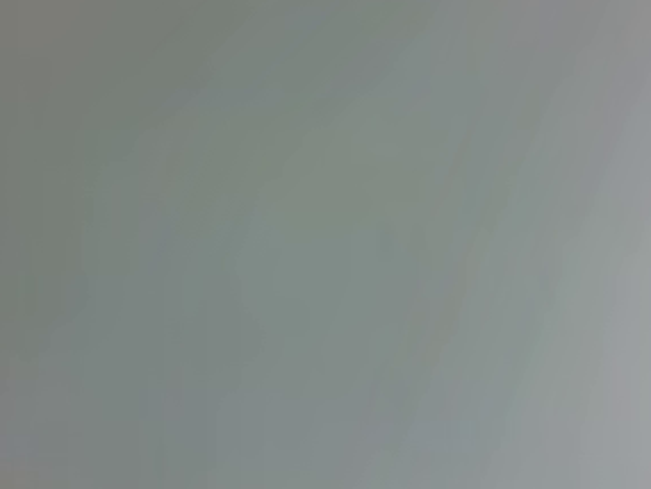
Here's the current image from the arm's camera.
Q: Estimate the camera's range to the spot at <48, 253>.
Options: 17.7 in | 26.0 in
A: 17.7 in
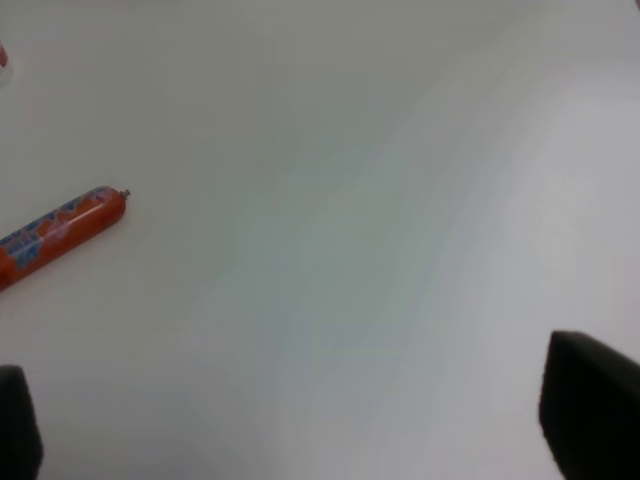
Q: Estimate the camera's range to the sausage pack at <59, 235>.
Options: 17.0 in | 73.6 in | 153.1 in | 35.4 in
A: 17.0 in
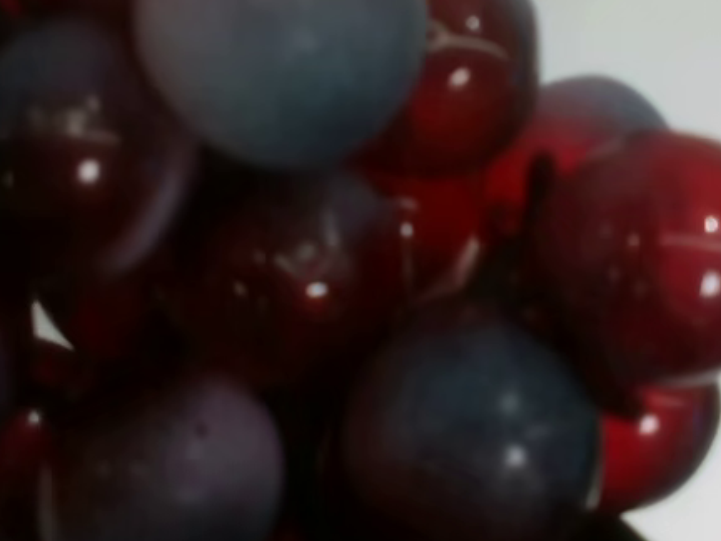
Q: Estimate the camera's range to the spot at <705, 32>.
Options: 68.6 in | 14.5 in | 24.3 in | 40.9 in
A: 14.5 in
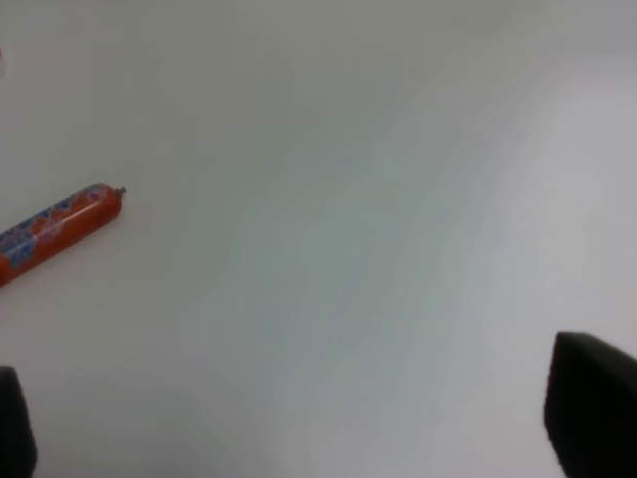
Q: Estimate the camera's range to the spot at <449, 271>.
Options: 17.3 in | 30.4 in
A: 17.3 in
